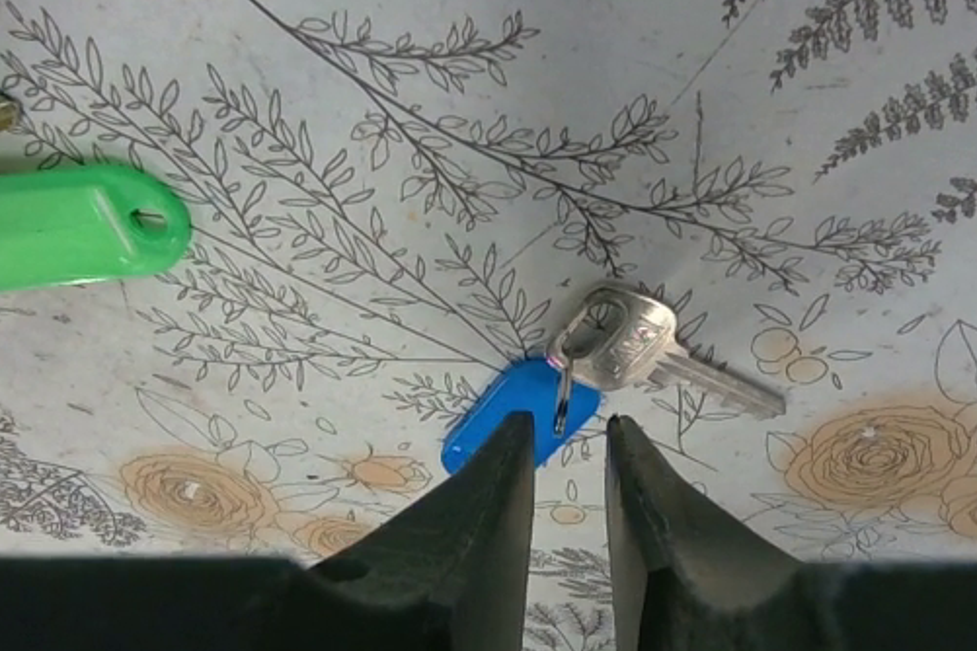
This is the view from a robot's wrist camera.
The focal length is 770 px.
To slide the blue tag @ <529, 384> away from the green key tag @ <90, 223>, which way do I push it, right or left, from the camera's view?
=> Right.
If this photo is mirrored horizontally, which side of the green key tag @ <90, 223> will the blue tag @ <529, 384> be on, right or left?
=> Left.
